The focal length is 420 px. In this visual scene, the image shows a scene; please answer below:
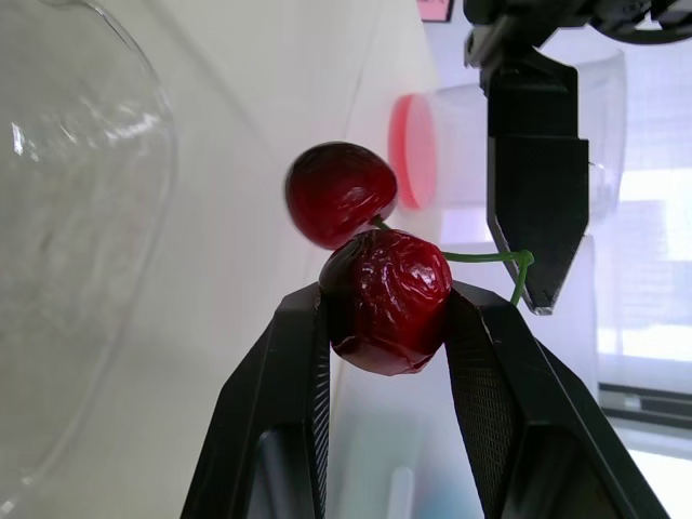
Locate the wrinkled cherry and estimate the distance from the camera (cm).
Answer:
(389,308), 8.2 cm

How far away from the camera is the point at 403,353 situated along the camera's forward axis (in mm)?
85

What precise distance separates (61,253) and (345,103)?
1.010 ft

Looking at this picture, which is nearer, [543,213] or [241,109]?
[543,213]

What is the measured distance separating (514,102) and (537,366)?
0.323 feet

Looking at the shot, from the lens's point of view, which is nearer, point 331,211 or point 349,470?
point 331,211

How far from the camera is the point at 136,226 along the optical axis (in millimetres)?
211

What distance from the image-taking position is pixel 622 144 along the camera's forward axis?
41.4 cm

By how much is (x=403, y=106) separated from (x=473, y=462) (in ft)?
1.66

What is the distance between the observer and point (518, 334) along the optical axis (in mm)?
71

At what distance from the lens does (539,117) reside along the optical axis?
130mm

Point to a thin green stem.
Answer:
(481, 258)

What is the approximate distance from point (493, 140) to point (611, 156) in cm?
37.1

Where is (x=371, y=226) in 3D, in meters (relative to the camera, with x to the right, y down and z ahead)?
(0.006, -0.009, 0.113)

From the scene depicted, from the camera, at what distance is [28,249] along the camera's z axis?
168mm

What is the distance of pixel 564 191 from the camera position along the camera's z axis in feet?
0.40

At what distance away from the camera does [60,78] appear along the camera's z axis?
178mm

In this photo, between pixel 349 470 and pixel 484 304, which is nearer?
pixel 484 304

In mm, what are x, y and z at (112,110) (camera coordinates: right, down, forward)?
(-112, -71, 199)
